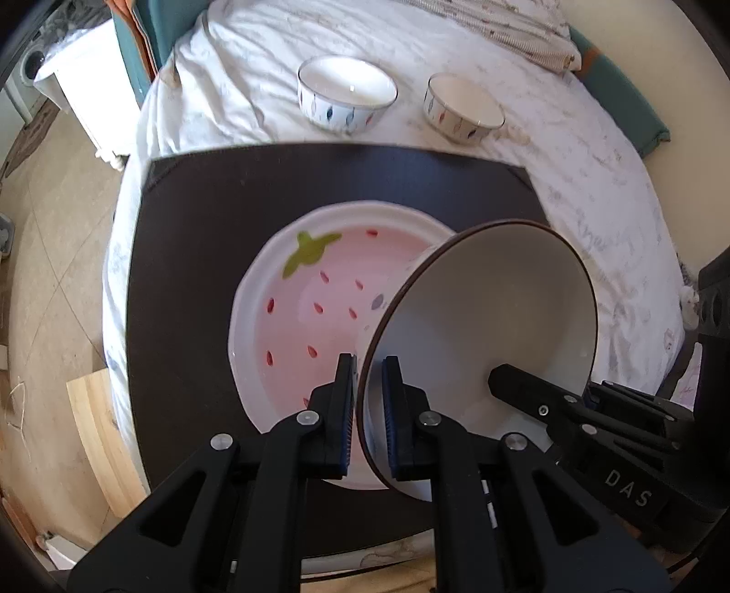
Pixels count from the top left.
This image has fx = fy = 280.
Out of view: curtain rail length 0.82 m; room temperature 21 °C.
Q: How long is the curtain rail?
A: The curtain rail is 0.82 m long.
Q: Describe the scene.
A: A black gripper holds a pale, brown-rimmed dish over a pink plate on a dark board. The board lies on crumpled white patterned bedding, with two small bowls behind it. A tiled floor is visible to the left.
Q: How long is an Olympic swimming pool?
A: 50 metres
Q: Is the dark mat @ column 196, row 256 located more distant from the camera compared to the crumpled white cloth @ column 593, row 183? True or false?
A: false
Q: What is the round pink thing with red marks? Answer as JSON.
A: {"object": "plate"}
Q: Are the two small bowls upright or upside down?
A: Both small bowls are upright.
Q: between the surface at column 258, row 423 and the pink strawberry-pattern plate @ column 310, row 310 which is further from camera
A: the pink strawberry-pattern plate @ column 310, row 310
